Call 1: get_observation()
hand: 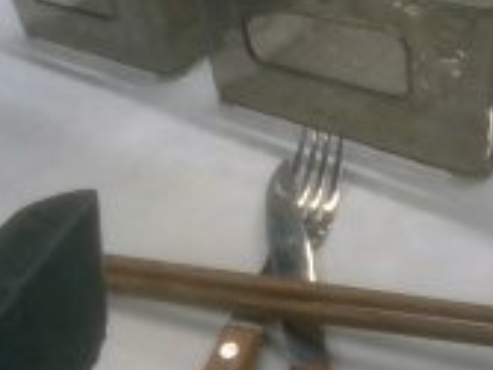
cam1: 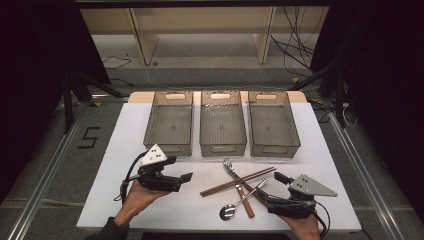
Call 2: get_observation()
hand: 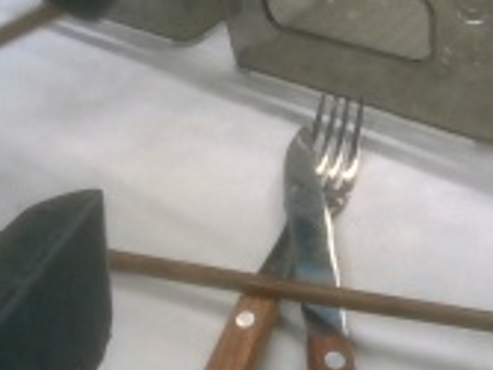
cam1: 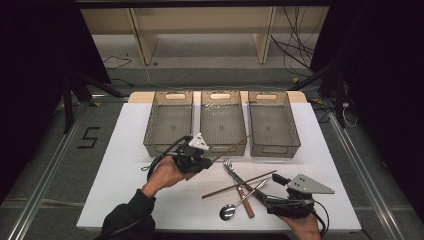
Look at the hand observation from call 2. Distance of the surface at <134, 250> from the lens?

24.9 cm

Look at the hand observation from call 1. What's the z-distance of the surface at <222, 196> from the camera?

28.3 cm

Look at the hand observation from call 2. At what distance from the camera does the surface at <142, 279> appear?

23.7 cm

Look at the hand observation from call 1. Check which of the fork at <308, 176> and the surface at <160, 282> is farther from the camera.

the fork at <308, 176>

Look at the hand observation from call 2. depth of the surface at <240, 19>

30.9 cm

